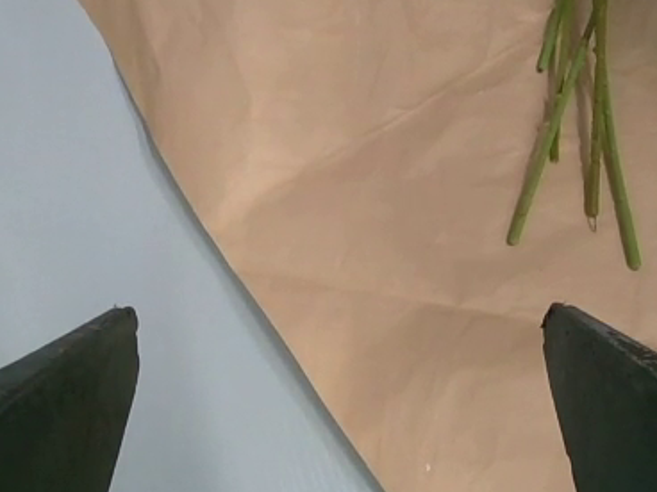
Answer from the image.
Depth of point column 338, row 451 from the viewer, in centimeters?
Point column 338, row 451 sits about 34.8 cm away.
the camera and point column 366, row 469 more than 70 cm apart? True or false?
false
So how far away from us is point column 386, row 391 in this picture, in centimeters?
Looks like 35.4 cm.
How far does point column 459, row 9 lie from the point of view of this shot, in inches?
16.3 in from the camera.
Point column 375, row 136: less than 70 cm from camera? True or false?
true
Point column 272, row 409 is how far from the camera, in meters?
About 0.352 m.
